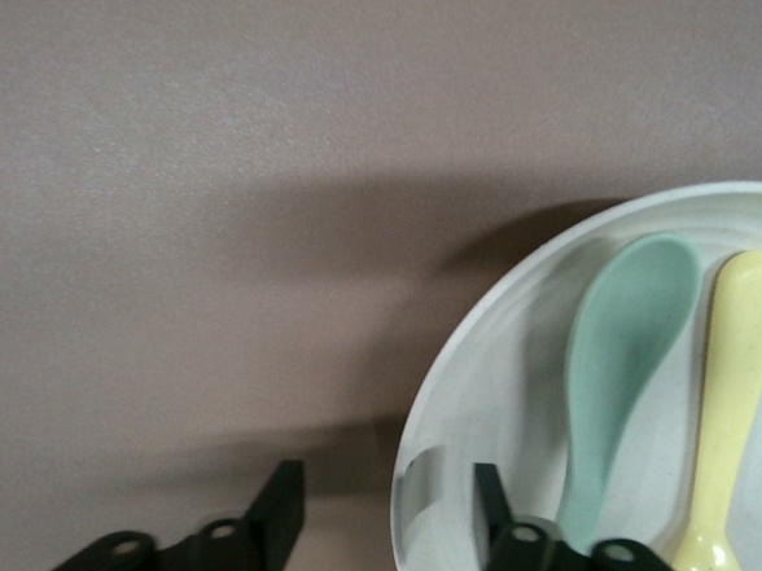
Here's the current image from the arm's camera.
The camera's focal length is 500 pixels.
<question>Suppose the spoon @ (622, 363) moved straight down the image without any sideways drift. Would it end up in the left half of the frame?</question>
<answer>no</answer>
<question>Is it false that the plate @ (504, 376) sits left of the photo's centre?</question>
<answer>yes</answer>
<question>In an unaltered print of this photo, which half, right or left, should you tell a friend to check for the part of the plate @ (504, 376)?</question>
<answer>right</answer>
